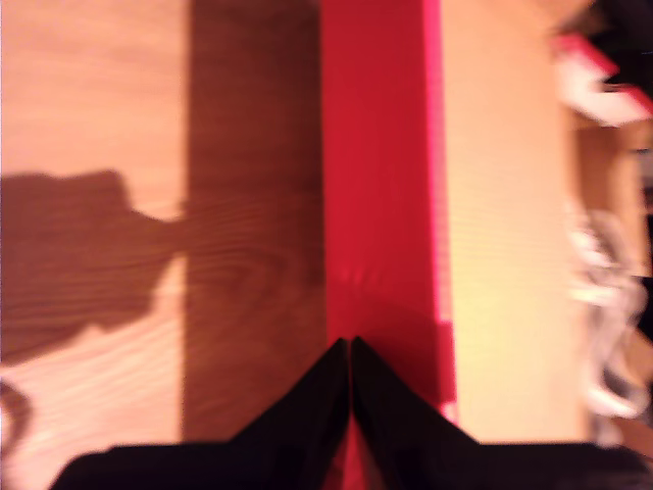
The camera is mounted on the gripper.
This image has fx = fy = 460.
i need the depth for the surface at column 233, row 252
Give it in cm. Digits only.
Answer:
26.2
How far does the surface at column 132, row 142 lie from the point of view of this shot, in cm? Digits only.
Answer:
22.9
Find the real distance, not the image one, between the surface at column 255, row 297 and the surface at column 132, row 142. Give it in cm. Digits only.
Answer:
10.5
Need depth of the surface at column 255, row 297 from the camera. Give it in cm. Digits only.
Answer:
27.0
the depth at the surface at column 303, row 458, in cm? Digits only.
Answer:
7.1
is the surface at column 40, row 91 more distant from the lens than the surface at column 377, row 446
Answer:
Yes.
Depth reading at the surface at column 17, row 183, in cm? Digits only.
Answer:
19.6
